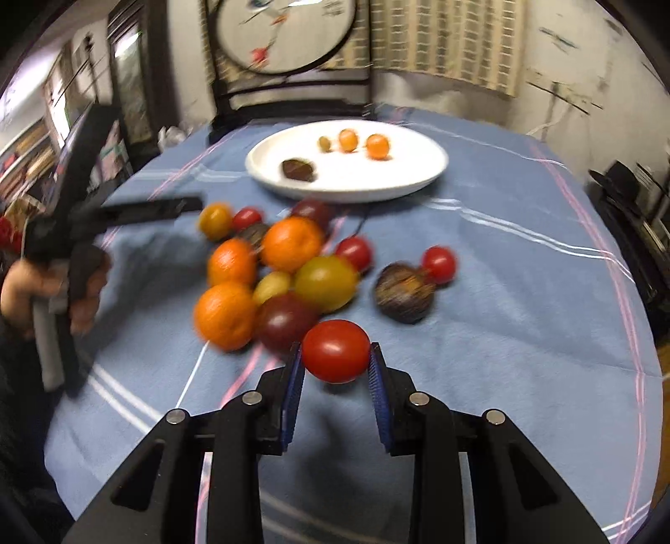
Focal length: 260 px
Question: So is pixel (349, 338) further from the camera than 6 in, would you say?
Answer: no

Question: How far back from the lens is the glossy round red tomato at (336, 350)? A rough figure will do.
Answer: about 4 in

Question: Taking depth into account, what's the distance between pixel (290, 452) and pixel (131, 243)? A rough figure will do.
Answer: about 12 in

